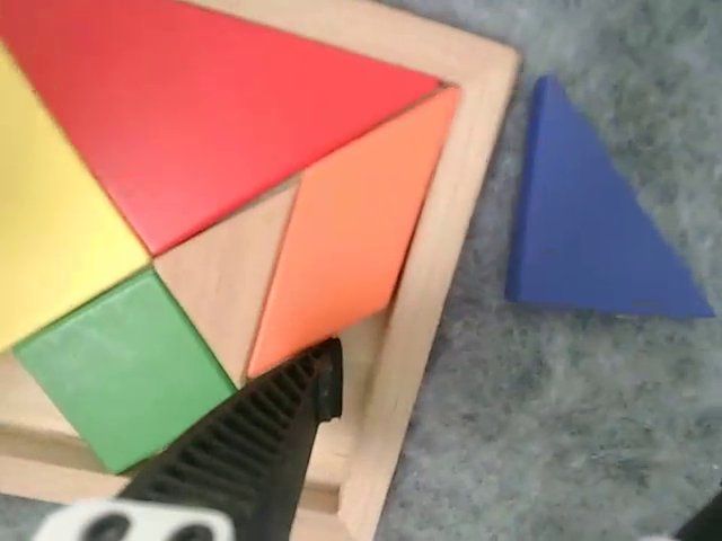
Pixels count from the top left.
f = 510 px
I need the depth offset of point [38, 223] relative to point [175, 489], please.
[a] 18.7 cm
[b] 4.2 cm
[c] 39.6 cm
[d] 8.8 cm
b
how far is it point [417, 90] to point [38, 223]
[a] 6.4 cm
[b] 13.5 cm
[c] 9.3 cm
c
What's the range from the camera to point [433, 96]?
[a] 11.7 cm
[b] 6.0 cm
a
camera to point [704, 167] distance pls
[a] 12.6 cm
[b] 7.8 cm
a
